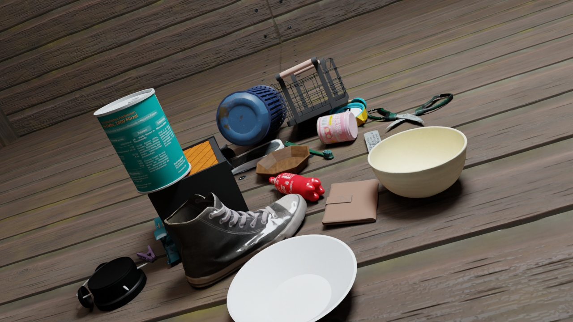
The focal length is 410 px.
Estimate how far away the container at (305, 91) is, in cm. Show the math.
Endpoints: (282, 100), (340, 76)
Real span: about 16.7 cm
Span in the image = sqrt((340 - 282)^2 + (100 - 76)^2) = 63 px
Distance from the camera = focal length * real span / span in the image = 410 * 16.7 / 63 = 108.7 cm
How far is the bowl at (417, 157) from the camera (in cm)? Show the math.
Endpoints: (367, 159), (466, 159)
Real span: about 15.8 cm
Span in the image = 466 - 367 = 99 px
Distance from the camera = focal length * real span / span in the image = 410 * 15.8 / 99 = 65.4 cm
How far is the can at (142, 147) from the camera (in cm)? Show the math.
Endpoints: (121, 97), (167, 187)
Real span: about 16.6 cm
Span in the image = sqrt((167 - 121)^2 + (187 - 97)^2) = 101 px
Distance from the camera = focal length * real span / span in the image = 410 * 16.6 / 101 = 67.4 cm
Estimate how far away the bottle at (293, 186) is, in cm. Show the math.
Endpoints: (269, 181), (324, 191)
Real span: about 10.9 cm
Span in the image = sqrt((324 - 269)^2 + (191 - 181)^2) = 56 px
Distance from the camera = focal length * real span / span in the image = 410 * 10.9 / 56 = 79.8 cm
